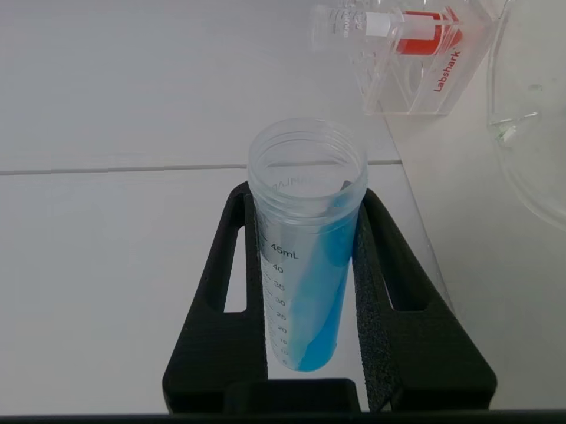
Input: Please tell me the depth of the point at (72, 61) as seen from the camera.
Output: It's 45.0cm away.
Input: closer to camera: the point at (530, 183) or the point at (481, 225)?
Output: The point at (530, 183).
Input: Taking 16cm as the threshold, is the point at (493, 214) beyond it from the camera?
Output: yes
Input: Who's farther from the camera here, the point at (178, 271) or the point at (413, 341)?
Output: The farther one is the point at (178, 271).
Input: what is distance between the point at (481, 225) and the point at (72, 61)
Output: Just about 48.0cm.
Input: What distance separates the point at (66, 264) from the camera?
Output: It's 33.2cm away.
